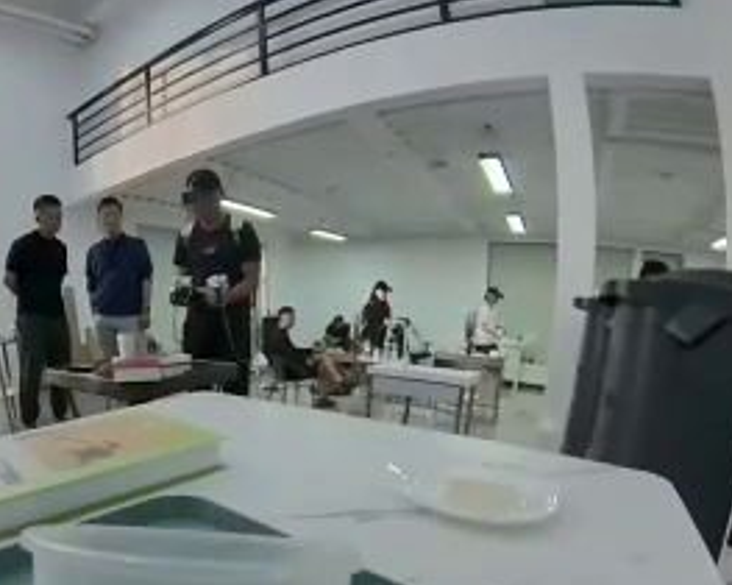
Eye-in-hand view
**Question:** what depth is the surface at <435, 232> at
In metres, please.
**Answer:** 6.889

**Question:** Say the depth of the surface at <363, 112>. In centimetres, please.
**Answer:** 332.6

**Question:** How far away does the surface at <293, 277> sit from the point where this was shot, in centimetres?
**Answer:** 671.6

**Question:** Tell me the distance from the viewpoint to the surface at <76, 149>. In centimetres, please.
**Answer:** 485.8

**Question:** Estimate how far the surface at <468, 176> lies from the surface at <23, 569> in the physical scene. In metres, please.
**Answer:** 5.261

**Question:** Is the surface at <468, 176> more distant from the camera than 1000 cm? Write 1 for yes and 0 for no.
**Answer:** 0

